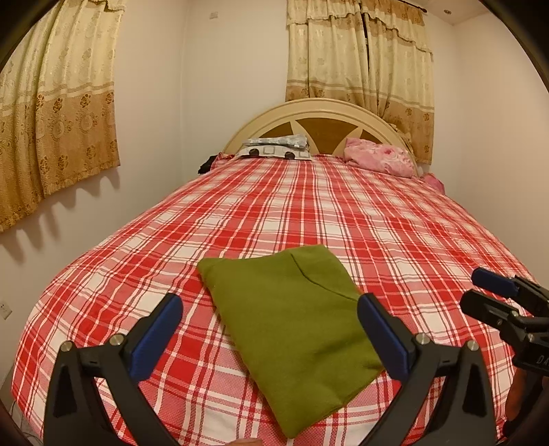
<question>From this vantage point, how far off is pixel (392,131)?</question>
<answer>approximately 149 cm</answer>
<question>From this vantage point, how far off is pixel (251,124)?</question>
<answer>approximately 174 cm</answer>
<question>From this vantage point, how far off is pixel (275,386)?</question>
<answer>approximately 17 cm</answer>
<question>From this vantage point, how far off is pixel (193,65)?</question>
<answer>approximately 152 cm</answer>
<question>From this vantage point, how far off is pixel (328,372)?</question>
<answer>approximately 18 cm</answer>
